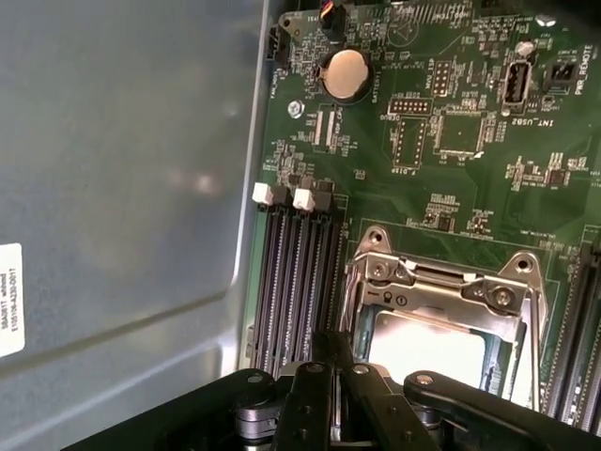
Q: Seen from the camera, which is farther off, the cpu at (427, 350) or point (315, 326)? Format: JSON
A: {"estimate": "point (315, 326)"}
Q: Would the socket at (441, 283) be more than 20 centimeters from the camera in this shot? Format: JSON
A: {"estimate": false}
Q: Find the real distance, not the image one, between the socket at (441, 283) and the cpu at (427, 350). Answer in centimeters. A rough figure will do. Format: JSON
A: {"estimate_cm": 3}
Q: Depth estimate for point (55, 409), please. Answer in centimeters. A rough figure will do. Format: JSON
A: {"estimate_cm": 11}
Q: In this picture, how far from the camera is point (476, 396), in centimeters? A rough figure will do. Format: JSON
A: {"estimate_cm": 10}
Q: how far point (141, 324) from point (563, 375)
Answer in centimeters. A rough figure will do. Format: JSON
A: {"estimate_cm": 15}
